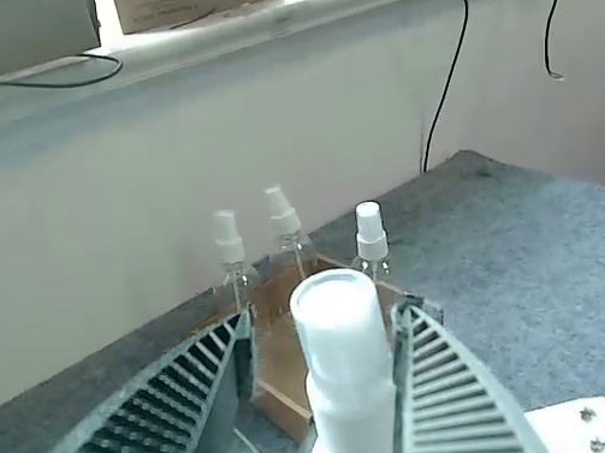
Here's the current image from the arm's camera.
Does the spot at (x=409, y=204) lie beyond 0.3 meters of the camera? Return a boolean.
true
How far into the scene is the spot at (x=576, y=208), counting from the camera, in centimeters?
approximately 61.1 centimeters
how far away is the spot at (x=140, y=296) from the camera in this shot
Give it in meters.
approximately 0.557 meters
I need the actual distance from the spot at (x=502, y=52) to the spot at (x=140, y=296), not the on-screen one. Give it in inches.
approximately 22.8 inches
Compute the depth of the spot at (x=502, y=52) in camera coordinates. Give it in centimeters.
approximately 76.7 centimeters
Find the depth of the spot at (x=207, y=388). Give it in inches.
approximately 4.1 inches
